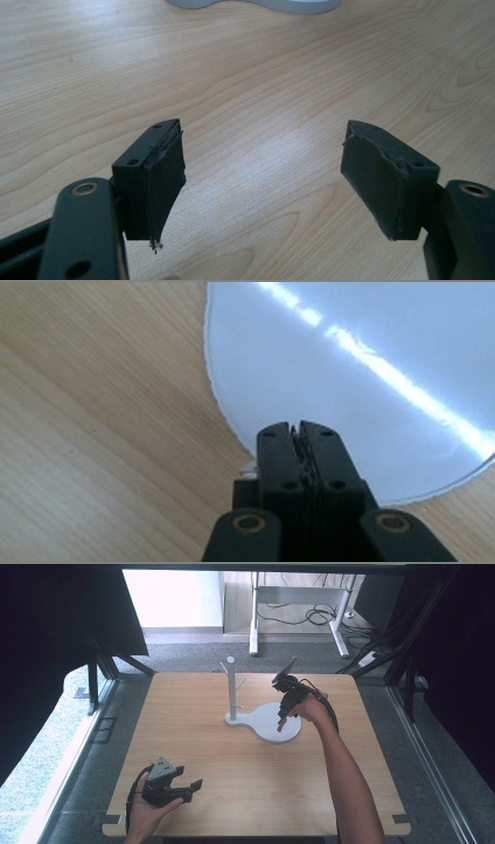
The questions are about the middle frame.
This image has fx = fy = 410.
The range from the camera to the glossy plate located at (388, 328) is 20.1 cm.
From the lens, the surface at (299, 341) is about 20.6 cm away.
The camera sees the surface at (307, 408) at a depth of 20.6 cm.
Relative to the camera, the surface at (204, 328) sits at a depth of 20.8 cm.
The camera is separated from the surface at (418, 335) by 19.9 cm.
